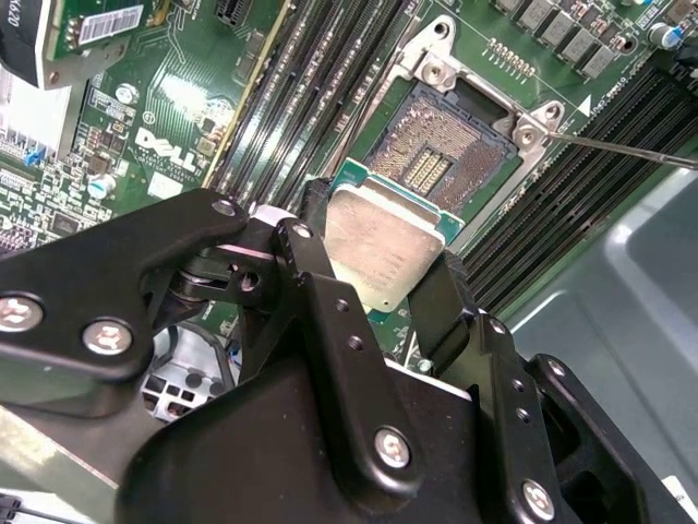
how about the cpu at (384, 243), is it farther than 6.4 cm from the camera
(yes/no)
Yes

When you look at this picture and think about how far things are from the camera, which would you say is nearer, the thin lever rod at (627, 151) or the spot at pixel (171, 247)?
The spot at pixel (171, 247)

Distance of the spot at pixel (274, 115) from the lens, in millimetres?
172 mm

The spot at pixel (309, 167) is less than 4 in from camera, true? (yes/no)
No

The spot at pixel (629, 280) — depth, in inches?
7.3 in

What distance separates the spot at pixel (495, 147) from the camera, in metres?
0.178 m

